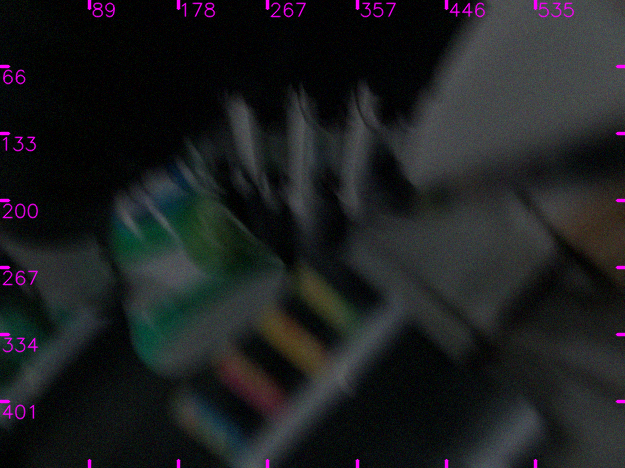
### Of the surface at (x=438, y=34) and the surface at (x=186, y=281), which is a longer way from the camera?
The surface at (x=186, y=281).

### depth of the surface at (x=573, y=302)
108.3 centimetres.

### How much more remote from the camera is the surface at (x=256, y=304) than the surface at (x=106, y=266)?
3.0 centimetres.

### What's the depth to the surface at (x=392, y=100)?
9.5 centimetres.

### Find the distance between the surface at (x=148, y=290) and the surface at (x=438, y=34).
10.1 centimetres.

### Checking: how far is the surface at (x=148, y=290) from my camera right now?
9.7 centimetres.

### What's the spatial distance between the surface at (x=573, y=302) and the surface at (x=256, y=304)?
139.1 centimetres.

